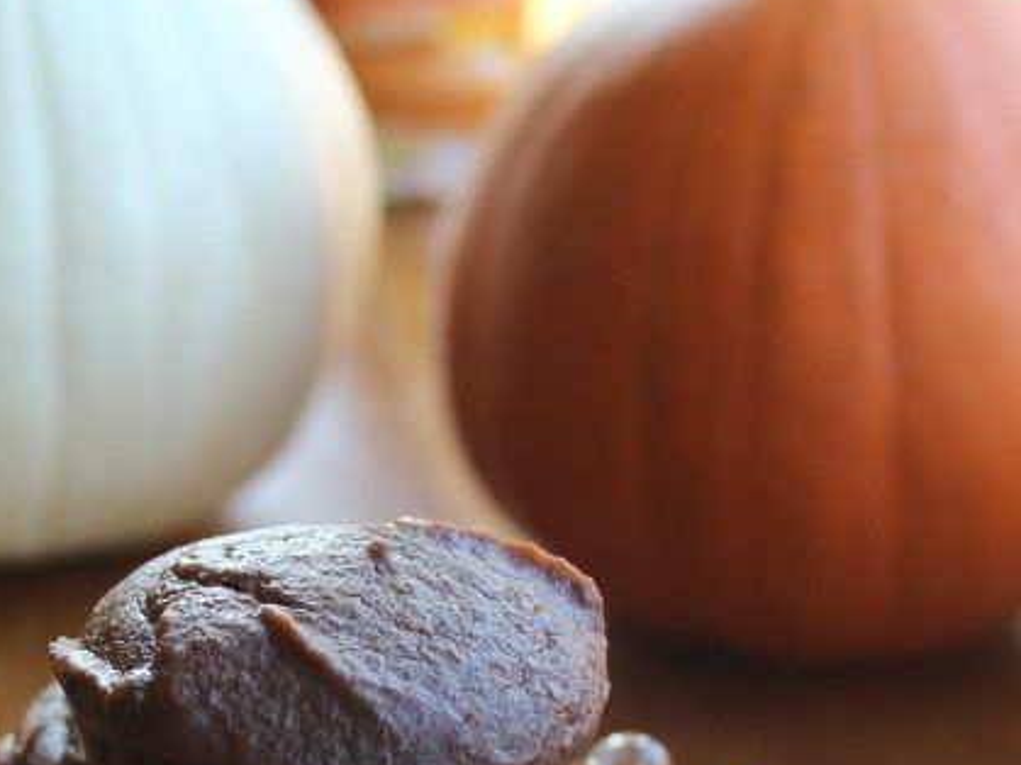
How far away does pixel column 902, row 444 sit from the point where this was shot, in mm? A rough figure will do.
781 mm
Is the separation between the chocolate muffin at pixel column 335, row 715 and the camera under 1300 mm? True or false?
true
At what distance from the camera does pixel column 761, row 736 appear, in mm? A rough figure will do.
810 mm
